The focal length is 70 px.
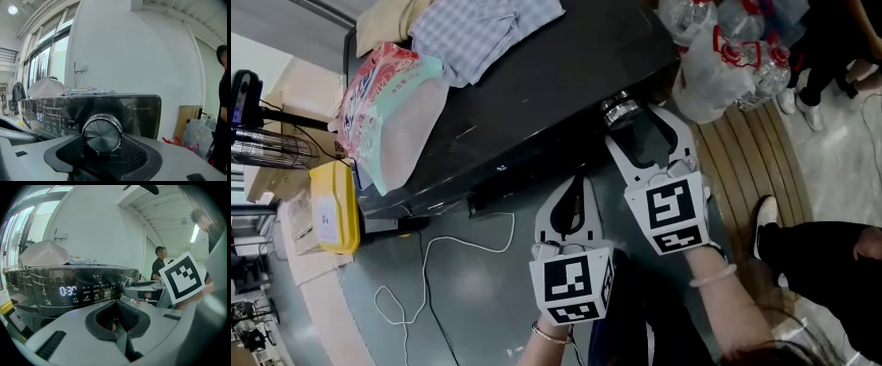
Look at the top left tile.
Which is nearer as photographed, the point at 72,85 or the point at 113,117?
the point at 113,117

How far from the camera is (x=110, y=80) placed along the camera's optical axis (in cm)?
85.3

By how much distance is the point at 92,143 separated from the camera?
3.59 inches

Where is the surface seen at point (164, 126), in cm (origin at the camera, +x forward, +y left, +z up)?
(76.5, -72.1, -46.4)

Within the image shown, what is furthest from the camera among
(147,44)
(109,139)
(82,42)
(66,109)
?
(82,42)

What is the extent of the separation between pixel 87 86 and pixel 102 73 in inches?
10.75

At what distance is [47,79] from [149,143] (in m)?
0.388

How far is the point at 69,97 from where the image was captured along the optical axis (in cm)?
11.6

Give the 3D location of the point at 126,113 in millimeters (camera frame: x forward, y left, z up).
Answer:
(107, -22, -37)

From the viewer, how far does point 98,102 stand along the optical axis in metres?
0.111

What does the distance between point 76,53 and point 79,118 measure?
1.130 m

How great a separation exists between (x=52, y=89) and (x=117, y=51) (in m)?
0.857

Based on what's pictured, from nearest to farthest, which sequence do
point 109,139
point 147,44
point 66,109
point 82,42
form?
point 109,139, point 66,109, point 147,44, point 82,42

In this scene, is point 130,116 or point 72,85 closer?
point 130,116

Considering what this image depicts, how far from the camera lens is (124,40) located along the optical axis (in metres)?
0.851

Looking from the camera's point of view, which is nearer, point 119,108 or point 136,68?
point 119,108

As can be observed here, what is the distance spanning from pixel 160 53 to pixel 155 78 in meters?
0.377

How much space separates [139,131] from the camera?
104 mm

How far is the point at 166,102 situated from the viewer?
781 mm

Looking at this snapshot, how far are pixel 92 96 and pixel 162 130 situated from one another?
1.110 m

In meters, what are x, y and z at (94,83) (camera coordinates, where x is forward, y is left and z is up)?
(0.870, 0.241, 0.097)

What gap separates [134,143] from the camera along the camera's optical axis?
0.068 meters

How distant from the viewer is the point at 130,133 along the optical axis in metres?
0.106
